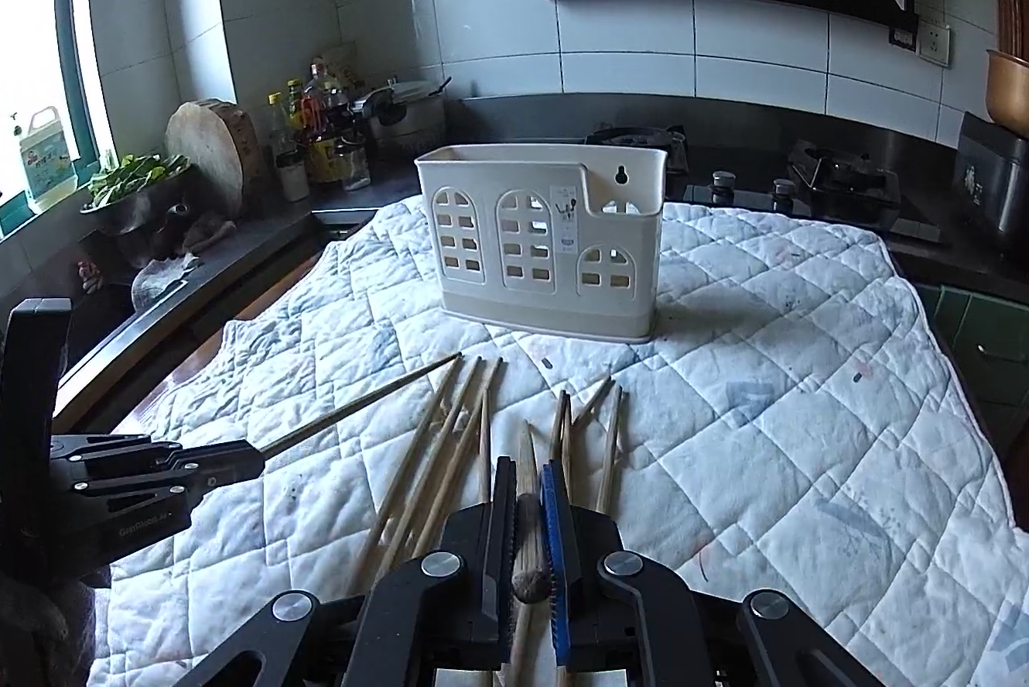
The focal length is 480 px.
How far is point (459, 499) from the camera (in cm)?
26.5
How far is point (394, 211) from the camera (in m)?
0.681
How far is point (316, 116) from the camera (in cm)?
87.8
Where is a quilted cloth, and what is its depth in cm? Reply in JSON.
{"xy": [805, 447], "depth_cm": 26.5}
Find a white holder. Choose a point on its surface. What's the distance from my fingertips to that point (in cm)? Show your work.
Where the fingertips would meet: at (525, 485), depth ~ 12.9 cm
White holder: at (547, 237), depth ~ 34.1 cm
Forward = object depth - fingertip depth = 34.1 - 12.9 = 21.2 cm
Right of the fingertips ~ 1.8 cm
Down from the fingertips ~ -12.2 cm
Total distance = sqrt(forward**2 + right**2 + down**2) = sqrt(21.2**2 + 1.8**2 + (-12.2)**2) = 24.5 cm
